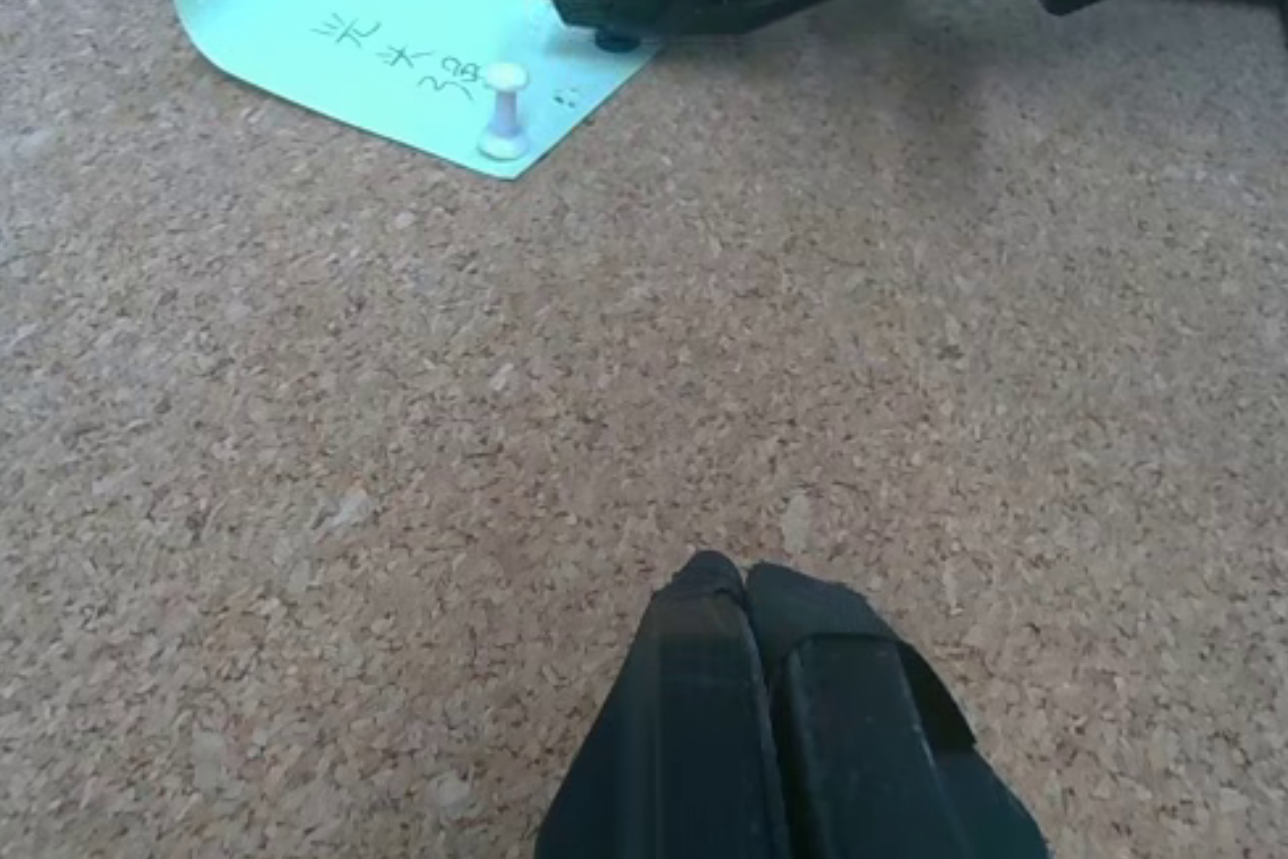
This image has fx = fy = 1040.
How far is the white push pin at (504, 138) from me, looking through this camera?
Looks like 15.7 cm.
